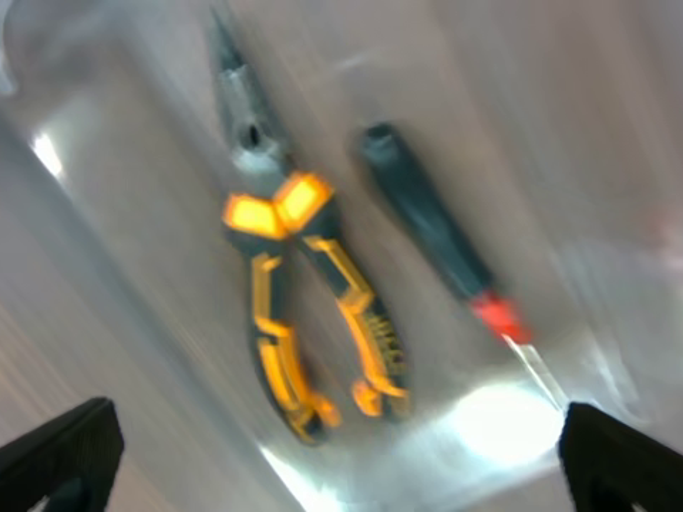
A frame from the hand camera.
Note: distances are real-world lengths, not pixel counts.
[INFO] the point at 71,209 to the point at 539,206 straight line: 7 inches.
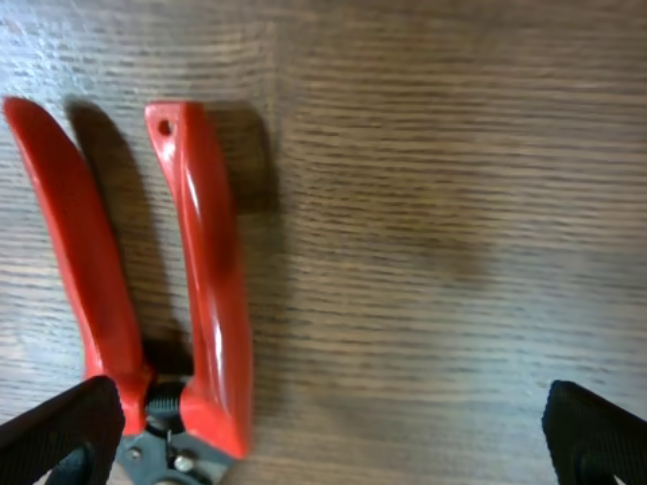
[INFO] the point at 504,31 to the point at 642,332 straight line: 3 inches.
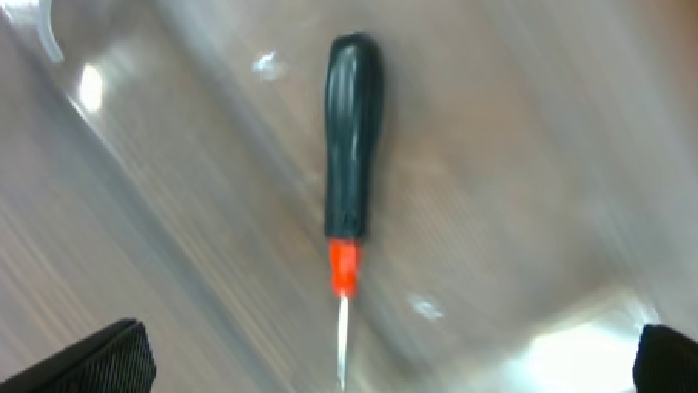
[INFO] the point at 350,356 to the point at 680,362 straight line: 7 inches.
